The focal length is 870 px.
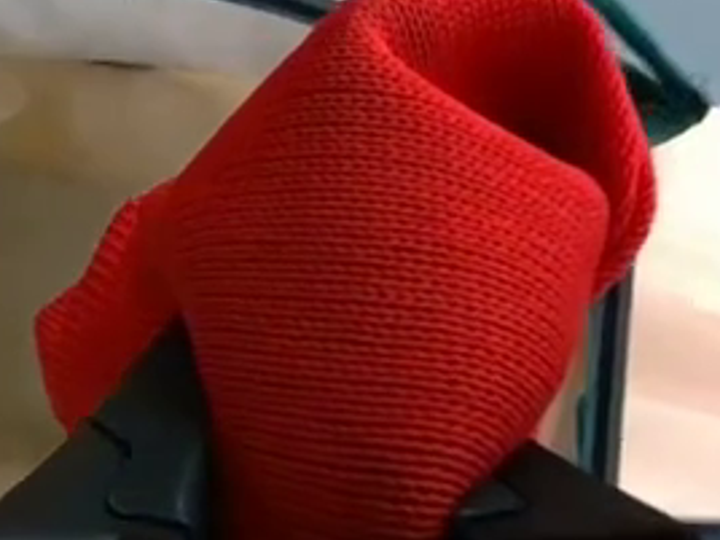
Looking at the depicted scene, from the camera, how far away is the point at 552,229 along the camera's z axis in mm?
83

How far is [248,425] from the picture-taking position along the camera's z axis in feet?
0.246

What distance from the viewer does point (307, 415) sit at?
7.3 centimetres

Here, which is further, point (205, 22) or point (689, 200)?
point (689, 200)

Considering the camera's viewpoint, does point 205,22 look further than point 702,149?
No

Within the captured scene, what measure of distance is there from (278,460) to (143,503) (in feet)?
0.051

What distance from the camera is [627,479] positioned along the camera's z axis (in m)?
0.367

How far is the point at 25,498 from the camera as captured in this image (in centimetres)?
5.9

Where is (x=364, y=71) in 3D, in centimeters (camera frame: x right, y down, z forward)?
(0.0, -1.9, 8.1)

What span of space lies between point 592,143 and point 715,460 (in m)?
0.332

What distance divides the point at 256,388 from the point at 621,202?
45 millimetres

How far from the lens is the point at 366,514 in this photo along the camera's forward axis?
7.1 centimetres

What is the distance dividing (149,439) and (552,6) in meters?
0.059

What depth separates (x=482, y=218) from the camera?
0.079 m

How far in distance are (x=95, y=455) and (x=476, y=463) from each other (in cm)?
2.9

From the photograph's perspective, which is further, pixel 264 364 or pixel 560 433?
pixel 560 433

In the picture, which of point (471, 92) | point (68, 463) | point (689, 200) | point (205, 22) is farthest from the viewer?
point (689, 200)

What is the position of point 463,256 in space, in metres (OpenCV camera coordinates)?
(0.008, -0.001, 0.077)

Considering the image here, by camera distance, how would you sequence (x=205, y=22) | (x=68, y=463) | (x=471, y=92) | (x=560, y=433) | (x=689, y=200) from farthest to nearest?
(x=689, y=200)
(x=560, y=433)
(x=205, y=22)
(x=471, y=92)
(x=68, y=463)

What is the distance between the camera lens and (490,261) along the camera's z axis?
7.8 centimetres

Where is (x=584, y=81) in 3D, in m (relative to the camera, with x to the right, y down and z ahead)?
(0.023, -0.020, 0.094)

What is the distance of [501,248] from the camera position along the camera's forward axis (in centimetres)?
7.9

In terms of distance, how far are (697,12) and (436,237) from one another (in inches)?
69.69
